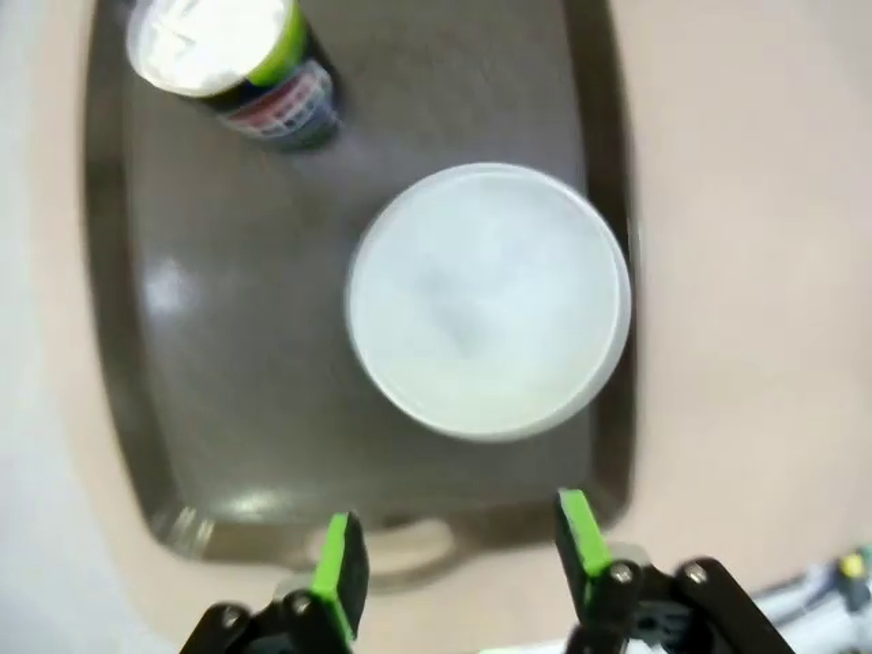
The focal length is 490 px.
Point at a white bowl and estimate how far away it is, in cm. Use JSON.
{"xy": [489, 301], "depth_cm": 20.2}
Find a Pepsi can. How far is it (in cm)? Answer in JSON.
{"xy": [233, 61], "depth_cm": 12.2}
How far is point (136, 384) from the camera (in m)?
0.252
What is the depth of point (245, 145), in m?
0.229
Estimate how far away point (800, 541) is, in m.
0.296
